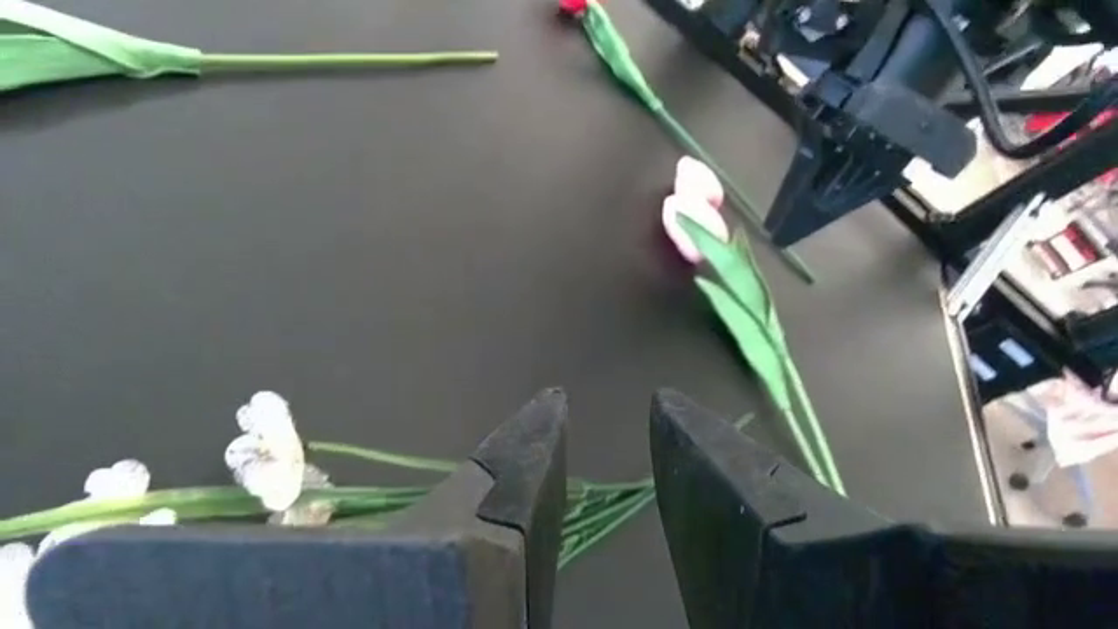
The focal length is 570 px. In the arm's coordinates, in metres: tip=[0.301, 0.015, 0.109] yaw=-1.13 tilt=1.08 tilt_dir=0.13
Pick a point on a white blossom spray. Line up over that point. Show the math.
White blossom spray: at (264, 449)
Where the gripper would land: (416, 562)
Gap right in the image ≈ -0.058 m
Gap up in the image ≈ 0.018 m
Image right, in the arm's axes = (cos(yaw), sin(yaw)) = (cos(-1.13), sin(-1.13)) = (0.427, -0.904)
Image up, in the arm's axes = (-sin(yaw), cos(yaw)) = (0.904, 0.427)
Move = gap right * image right + gap up * image up = -0.058 * (0.427, -0.904) + 0.018 * (0.904, 0.427) = (-0.008, 0.060) m
Target = tip + move = (0.301, 0.015) + (-0.008, 0.060) = (0.293, 0.075) m
Distance to move = sqrt((-0.008)^2 + 0.060^2) = 0.061 m
Lined up before the move (within 0.02 m)? 0.061 >= 0.02, so no
